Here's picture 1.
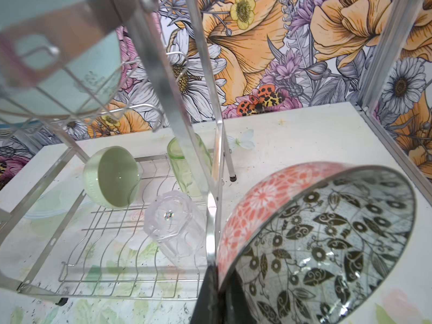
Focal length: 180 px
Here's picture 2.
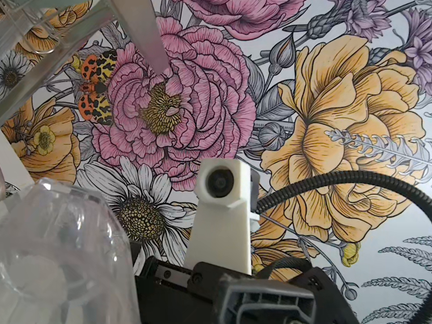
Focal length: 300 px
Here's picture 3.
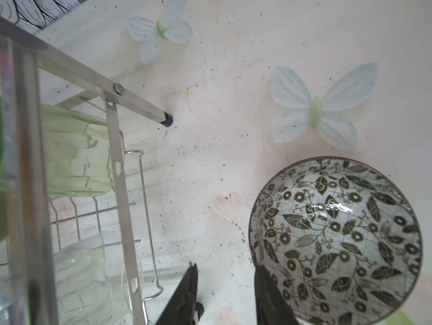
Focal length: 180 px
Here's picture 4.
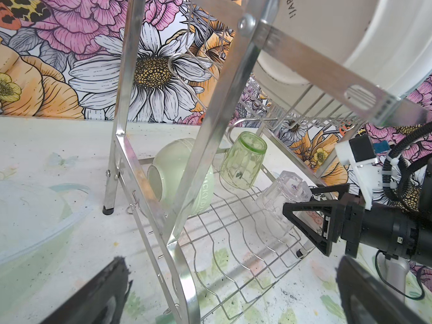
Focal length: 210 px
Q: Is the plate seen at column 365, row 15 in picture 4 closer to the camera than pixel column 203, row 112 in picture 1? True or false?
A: true
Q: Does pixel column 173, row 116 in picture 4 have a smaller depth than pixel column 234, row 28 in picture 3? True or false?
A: false
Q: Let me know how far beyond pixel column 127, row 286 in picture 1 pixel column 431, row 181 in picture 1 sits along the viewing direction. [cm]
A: approximately 5.0 cm
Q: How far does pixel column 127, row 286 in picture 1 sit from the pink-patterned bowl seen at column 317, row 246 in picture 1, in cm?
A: approximately 33.2 cm
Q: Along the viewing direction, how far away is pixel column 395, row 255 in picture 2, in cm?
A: approximately 64.7 cm
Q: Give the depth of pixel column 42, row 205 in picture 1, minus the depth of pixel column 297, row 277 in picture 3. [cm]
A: 35.8 cm
